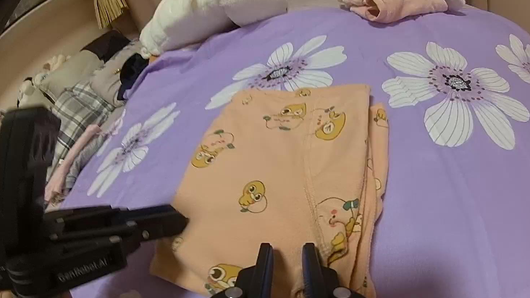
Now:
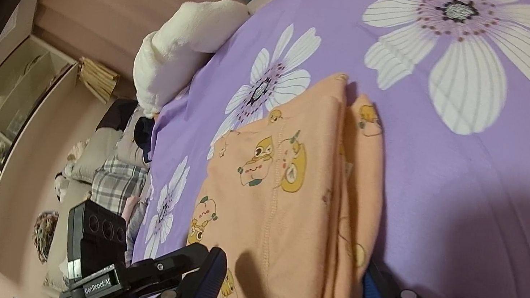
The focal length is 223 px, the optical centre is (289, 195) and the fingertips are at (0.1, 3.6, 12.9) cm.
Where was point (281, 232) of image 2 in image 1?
[321, 158]
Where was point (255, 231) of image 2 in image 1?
[288, 157]
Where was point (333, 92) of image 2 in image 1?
[367, 91]
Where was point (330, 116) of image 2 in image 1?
[367, 102]
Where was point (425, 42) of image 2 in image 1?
[428, 92]
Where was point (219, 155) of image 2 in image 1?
[241, 102]
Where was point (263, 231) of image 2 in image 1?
[298, 157]
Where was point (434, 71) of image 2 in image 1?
[429, 109]
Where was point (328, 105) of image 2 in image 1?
[365, 96]
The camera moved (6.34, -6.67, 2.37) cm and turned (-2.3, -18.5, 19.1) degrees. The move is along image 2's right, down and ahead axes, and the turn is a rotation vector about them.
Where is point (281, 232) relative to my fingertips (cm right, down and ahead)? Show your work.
Same point in image 1: (321, 158)
Lens distortion: small
With the camera's turn undone = (321, 158) rotated by (2.3, 18.5, -19.1) degrees = (382, 123)
Disparity in y = 123 - 232 = -109 px
Pixels from centre = 123 - 195 = -72 px
Depth = (focal length * move down - pixels from centre * move ahead) / disparity = (223 * (-6.67) - (-72) * 2.37) / (-109) = (-1487.41 - (-170.64)) / (-109) = -1316.77 / (-109) = 12.1 cm
Right of the camera = (x - centre x) * depth / focal length = (281 - 289) * 12.1 / 223 = -0.4 cm
Down from the camera = (y - centre y) * depth / focal length = (232 - 195) * 12.1 / 223 = 2.0 cm
From the fingertips = (right, down, depth) - fingertips = (-0.4, 2.0, 12.1) - (0.1, 3.6, 12.9) = (-0.5, -1.6, -0.8) cm
Would closing now pinch that exact spot? maybe
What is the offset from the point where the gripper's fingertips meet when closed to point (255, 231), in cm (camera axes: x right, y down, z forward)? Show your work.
Same point in image 1: (288, 157)
Lens distortion: small
With the camera's turn undone = (288, 157) rotated by (2.3, 18.5, -19.1) degrees = (346, 136)
Disparity in y = 136 - 231 = -95 px
Pixels from centre = 136 - 195 = -59 px
Depth = (focal length * move down - pixels from centre * move ahead) / disparity = (223 * (-6.67) - (-59) * 2.37) / (-95) = (-1487.41 - (-139.83)) / (-95) = -1347.58 / (-95) = 14.2 cm
Right of the camera = (x - centre x) * depth / focal length = (255 - 289) * 14.2 / 223 = -2.2 cm
Down from the camera = (y - centre y) * depth / focal length = (231 - 195) * 14.2 / 223 = 2.3 cm
From the fingertips = (right, down, depth) - fingertips = (-2.2, 2.3, 14.2) - (0.1, 3.6, 12.9) = (-2.3, -1.3, 1.3) cm
Would closing now pinch that exact spot? no
